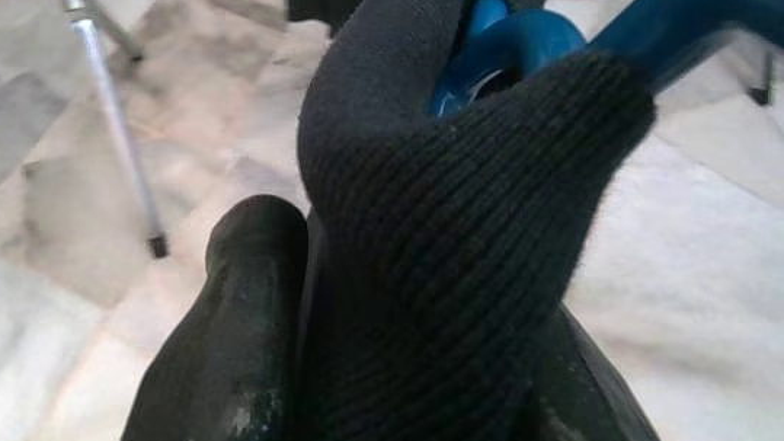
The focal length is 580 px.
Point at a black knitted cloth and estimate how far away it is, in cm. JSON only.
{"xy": [456, 217], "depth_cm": 5.3}
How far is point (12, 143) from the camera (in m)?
0.961
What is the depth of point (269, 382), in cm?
5.5
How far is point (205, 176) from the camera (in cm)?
91.6
